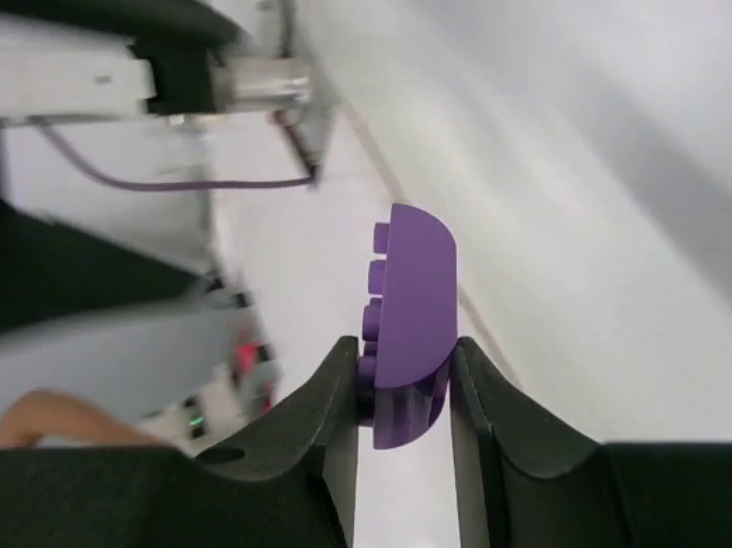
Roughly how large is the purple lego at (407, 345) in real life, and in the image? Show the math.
Physical size ≈ 6.3 cm
Opposite edges: (398, 445), (421, 212)
Size in pixels = sqrt((421 - 398)^2 + (445 - 212)^2) = 234 px
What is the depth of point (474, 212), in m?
0.40
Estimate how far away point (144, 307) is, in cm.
17.8
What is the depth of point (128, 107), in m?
0.48
